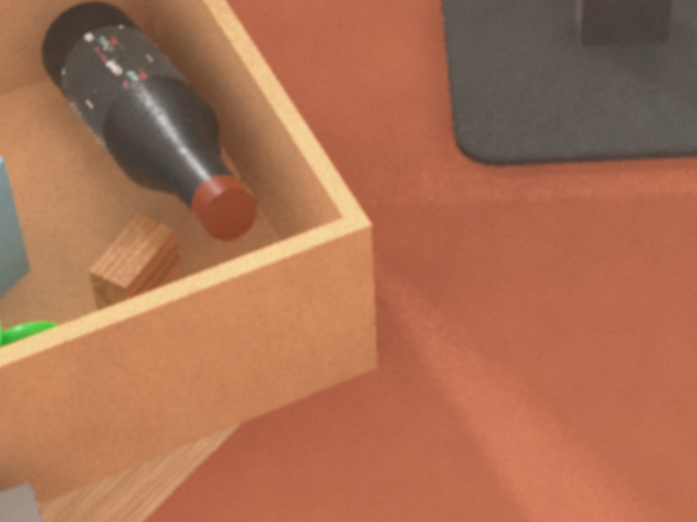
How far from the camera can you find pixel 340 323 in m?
1.133

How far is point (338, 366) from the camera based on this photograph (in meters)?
1.160

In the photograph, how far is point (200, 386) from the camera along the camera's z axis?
1117 millimetres

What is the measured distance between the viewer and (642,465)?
3.704 feet

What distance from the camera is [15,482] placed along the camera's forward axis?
3.625 ft

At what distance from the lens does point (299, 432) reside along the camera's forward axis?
3.778 ft

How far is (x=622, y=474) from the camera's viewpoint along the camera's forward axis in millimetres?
1126

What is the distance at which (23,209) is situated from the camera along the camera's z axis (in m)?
1.258
